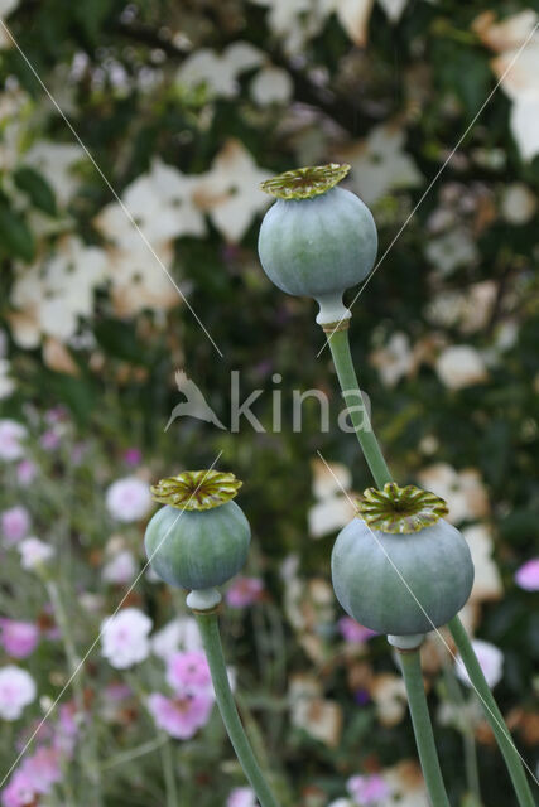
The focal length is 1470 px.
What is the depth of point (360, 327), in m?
1.087
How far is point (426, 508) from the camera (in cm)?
37.6
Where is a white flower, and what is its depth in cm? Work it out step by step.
Pixel: (56, 291)
Endpoints: (17, 342), (92, 247)
Size in pixels = √((92 - 17)² + (342 - 247)²) = 121 px
True size ≈ 7.8 cm
Distance from the camera = focal length × true size / size in pixels = 1470 × 7.8 / 121 = 94.8 cm
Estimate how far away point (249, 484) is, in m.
1.245
